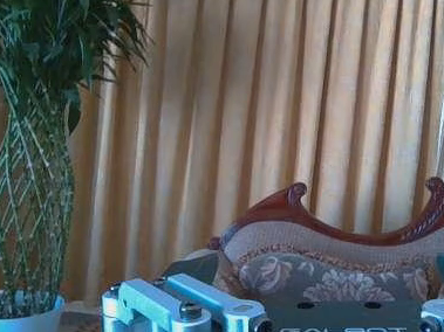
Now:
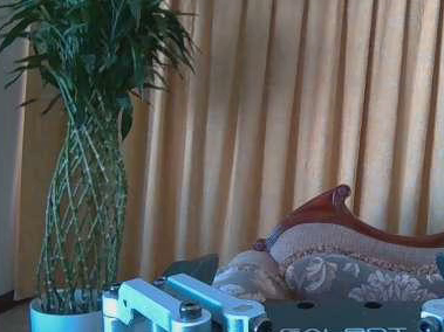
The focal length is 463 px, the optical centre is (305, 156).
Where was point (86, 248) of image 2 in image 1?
[27, 248]
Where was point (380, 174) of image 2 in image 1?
[336, 172]
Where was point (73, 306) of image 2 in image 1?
[13, 310]
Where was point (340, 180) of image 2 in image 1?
[296, 178]
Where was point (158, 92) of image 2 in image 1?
[109, 85]
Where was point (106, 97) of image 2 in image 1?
[51, 89]
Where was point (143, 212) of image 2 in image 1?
[92, 208]
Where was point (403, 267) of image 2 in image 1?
[358, 265]
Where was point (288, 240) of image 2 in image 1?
[243, 238]
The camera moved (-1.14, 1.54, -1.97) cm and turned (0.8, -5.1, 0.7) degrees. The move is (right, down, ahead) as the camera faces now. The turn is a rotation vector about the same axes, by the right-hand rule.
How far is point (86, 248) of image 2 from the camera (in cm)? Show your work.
In image 1: (27, 248)
Lens distortion: small
With the camera's turn undone = (27, 248) rotated by (-0.8, 5.1, -0.7) degrees = (81, 253)
Disparity in x = 81 − 86 = -5 px, too small to triangulate
Depth ≈ 183.1 cm
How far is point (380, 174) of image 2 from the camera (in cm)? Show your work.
In image 1: (336, 172)
Lens distortion: small
With the camera's turn undone = (336, 172) rotated by (-0.8, 5.1, -0.7) degrees = (378, 178)
Disparity in y = 178 − 174 = 4 px, too small to triangulate
Depth ≈ 241.5 cm
